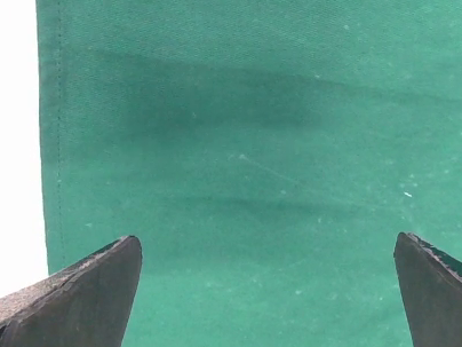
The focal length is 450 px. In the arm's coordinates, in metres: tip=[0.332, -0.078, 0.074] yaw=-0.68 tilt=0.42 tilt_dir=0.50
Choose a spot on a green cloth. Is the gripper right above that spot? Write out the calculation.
Green cloth: pixel (297, 76)
Going straight down, the gripper lands at: (252, 166)
Offset right in the picture ≈ 0.019 m
Offset up in the picture ≈ 0.040 m
Picture right, in the arm's axes = (cos(yaw), sin(yaw)) = (cos(-0.68), sin(-0.68)) = (0.778, -0.629)
Picture up, in the arm's axes = (-sin(yaw), cos(yaw)) = (0.629, 0.778)
Move = offset right × picture right + offset up × picture up = 0.019 × (0.778, -0.629) + 0.040 × (0.629, 0.778) = (0.040, 0.019) m
Target = tip + move = (0.332, -0.078) + (0.040, 0.019) = (0.372, -0.059) m
Length of the move = √(0.040² + 0.019²) = 0.044 m
Lined up (within 0.02 m)? 0.044 ≥ 0.02, so no
